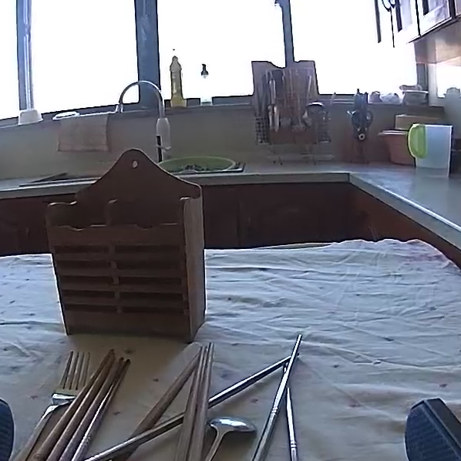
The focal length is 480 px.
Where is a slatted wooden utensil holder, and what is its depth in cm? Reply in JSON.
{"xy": [129, 240], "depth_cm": 44.9}
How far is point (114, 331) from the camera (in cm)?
48.5
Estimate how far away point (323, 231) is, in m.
1.523
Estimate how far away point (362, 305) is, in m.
0.522
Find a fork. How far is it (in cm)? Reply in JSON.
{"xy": [78, 368], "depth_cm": 41.2}
